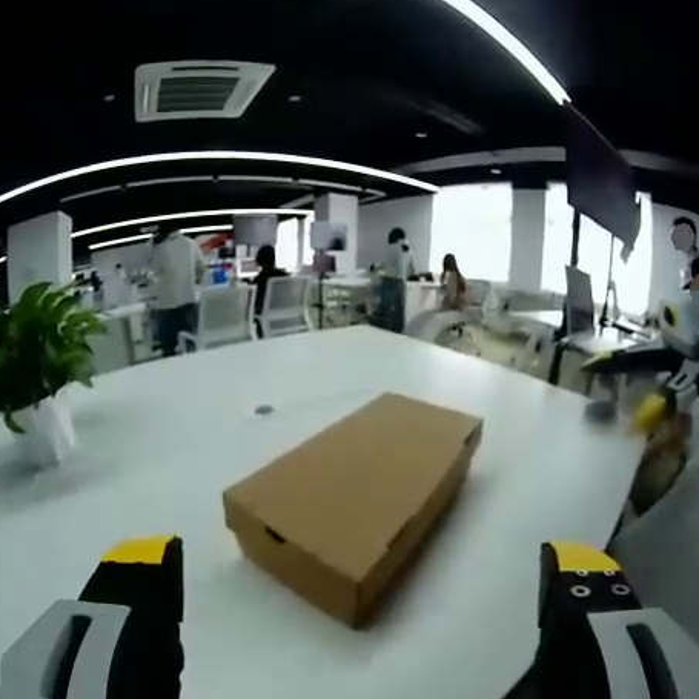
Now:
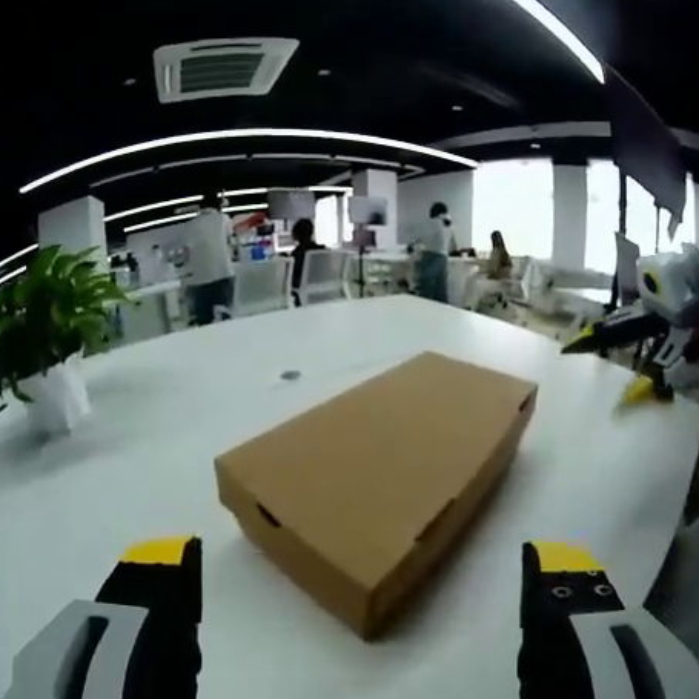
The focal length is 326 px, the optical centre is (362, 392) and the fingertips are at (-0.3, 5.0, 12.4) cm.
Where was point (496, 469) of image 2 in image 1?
[448, 490]
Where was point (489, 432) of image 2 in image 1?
[440, 462]
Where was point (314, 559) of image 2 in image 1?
[313, 566]
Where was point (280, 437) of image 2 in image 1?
[275, 473]
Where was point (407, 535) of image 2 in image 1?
[381, 541]
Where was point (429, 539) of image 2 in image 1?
[397, 546]
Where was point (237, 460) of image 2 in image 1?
[242, 492]
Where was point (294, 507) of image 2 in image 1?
[295, 527]
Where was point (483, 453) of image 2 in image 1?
[435, 480]
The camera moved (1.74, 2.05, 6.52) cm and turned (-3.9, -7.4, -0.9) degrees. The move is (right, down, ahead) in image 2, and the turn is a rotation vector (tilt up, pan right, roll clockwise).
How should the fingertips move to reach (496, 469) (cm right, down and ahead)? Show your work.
In image 1: (448, 490)
Lens distortion: small
Corrected for the turn = (448, 490) rotated by (3.9, 7.4, 0.9) degrees = (491, 472)
Disparity in x = 491 - 496 = -5 px, too small to triangulate
Depth by eye ~ 28.1 cm
Right of the camera ~ 12.6 cm
Down from the camera ~ 7.2 cm
Offset = (right, down, depth) - fingertips = (12.6, 7.2, 28.1) - (-0.3, 5.0, 12.4) = (12.9, 2.2, 15.7) cm
Between the fingers? no
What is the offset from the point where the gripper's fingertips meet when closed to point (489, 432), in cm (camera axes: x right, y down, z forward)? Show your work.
In image 1: (440, 462)
Lens distortion: too large to triangulate
Depth by eye ~ 25.4 cm
Right of the camera ~ 10.5 cm
Down from the camera ~ 3.3 cm
Offset = (right, down, depth) - fingertips = (10.5, 3.3, 25.4) - (-0.3, 5.0, 12.4) = (10.8, -1.7, 13.0) cm
Between the fingers? no
